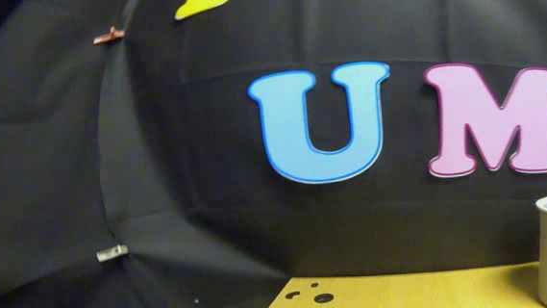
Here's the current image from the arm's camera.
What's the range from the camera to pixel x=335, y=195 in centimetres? 73.7
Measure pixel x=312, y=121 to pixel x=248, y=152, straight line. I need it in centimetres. 18.3
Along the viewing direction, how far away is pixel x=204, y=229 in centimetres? 87.2
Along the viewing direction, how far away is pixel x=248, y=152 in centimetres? 78.0
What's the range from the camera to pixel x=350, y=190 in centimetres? 72.3
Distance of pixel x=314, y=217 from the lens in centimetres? 76.5
